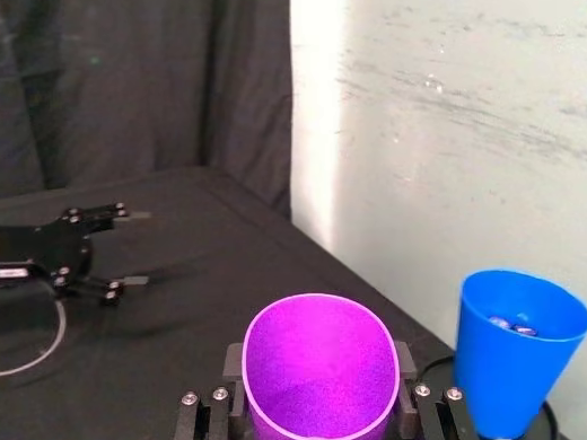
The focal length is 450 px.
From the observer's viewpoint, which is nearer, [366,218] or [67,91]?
[67,91]

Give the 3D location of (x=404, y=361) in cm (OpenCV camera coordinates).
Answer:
(3.8, 4.8, 15.1)

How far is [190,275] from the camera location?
55.6cm

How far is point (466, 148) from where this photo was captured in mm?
715

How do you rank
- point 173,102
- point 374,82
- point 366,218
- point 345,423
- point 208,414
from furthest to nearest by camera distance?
1. point 366,218
2. point 374,82
3. point 173,102
4. point 345,423
5. point 208,414

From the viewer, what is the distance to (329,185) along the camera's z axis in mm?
1100

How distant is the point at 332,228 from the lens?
3.708 ft

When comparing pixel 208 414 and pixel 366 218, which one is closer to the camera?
pixel 208 414

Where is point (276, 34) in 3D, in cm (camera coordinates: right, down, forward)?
(-3.4, -36.2, 86.1)

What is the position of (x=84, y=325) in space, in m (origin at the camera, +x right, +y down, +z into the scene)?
(-0.221, 0.112, 0.464)

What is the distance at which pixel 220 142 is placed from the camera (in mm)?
930

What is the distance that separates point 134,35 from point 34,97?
194mm

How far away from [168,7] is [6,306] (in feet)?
1.782

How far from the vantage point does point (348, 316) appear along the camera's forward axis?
0.163 m

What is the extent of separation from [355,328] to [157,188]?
0.684m

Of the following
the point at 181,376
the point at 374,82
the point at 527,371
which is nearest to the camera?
the point at 527,371

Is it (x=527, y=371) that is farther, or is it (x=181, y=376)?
(x=181, y=376)

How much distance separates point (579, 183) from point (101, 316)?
1.980 ft

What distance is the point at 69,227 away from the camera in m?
0.398

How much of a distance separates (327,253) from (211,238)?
168 mm

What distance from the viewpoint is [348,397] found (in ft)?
0.563

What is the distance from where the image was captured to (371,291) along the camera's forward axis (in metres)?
0.541

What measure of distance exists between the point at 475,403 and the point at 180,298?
35.5 cm
